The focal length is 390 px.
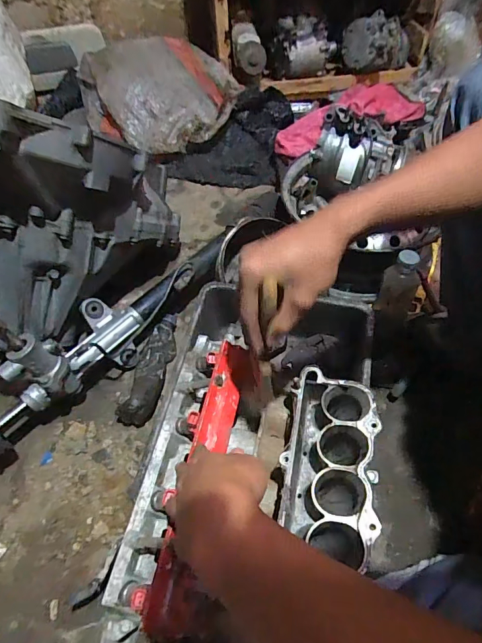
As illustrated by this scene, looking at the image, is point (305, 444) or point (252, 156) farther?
point (252, 156)

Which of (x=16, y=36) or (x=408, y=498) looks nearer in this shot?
(x=408, y=498)

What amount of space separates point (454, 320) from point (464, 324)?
0.71 inches

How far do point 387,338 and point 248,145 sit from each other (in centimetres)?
67.5

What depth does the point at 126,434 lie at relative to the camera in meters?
0.69

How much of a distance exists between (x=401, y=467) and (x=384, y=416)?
3.65 inches

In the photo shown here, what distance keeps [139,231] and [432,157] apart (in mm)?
526

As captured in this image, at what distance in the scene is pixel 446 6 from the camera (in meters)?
1.01

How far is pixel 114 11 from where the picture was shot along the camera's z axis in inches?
45.58

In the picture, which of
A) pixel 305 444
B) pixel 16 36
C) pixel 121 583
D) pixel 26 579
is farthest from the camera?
pixel 16 36

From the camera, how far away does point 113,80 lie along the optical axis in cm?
101.3

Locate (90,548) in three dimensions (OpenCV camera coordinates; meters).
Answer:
(-0.223, 0.345, 0.591)

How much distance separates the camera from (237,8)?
1.13 metres

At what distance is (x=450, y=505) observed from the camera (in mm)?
575

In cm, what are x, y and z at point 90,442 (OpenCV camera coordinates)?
(-25.4, 21.0, 68.2)

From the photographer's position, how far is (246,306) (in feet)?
1.23

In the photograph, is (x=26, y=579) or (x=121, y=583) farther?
(x=26, y=579)

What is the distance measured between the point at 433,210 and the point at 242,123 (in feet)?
2.89

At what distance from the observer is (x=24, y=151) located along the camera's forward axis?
52.7cm

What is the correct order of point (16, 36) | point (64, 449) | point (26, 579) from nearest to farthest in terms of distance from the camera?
point (26, 579)
point (64, 449)
point (16, 36)

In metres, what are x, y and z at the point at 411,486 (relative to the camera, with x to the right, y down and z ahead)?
(0.280, 0.271, 0.604)

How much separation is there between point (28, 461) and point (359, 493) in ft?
1.78

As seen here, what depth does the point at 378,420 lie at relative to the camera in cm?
45.8
